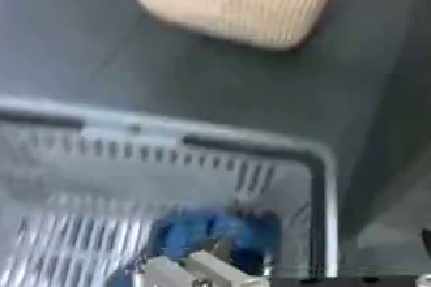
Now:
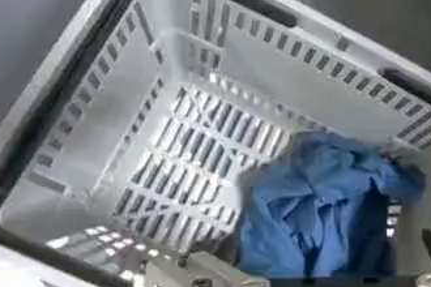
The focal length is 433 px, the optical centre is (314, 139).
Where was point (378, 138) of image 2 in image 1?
[225, 199]
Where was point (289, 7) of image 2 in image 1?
[68, 113]
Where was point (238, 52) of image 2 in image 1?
[55, 167]
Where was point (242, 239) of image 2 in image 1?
out of view
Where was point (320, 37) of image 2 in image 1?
[113, 129]
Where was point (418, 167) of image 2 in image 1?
[272, 211]
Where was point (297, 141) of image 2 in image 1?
[158, 227]
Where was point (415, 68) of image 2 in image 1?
[213, 127]
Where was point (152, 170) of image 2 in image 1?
out of view
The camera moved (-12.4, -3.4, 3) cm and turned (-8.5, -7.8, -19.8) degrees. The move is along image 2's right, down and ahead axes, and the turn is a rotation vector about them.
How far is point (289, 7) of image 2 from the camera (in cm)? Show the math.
Same point in image 1: (68, 113)
Lens distortion: small
Without the rotation = (68, 113) rotated by (8.5, 7.8, 19.8) degrees = (166, -18)
Parallax in x = 166 - 289 = -123 px
Pixels from centre = 166 - 314 = -148 px
Depth = (focal length · move right - pixels from centre · move ahead) / parallax = (433 · (-12.4) - (-148) · 3) / (-123) = (-5369.2 - (-444)) / (-123) = -4925.2 / (-123) = 40.0 cm
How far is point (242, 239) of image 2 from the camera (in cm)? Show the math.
Same point in image 1: out of view, so can't triangulate
Depth by eye ≈ 52.3 cm
